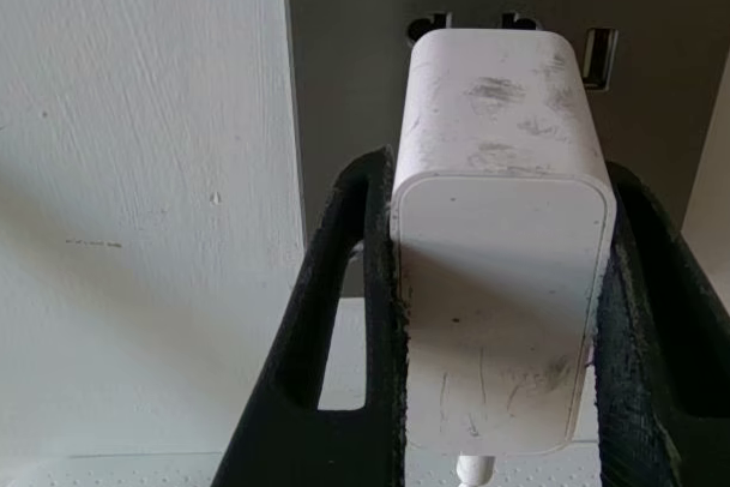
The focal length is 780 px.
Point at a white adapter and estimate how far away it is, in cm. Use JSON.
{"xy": [502, 205], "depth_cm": 10.1}
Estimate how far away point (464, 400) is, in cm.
12.0
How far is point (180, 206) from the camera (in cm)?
17.8
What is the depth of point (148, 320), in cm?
19.6
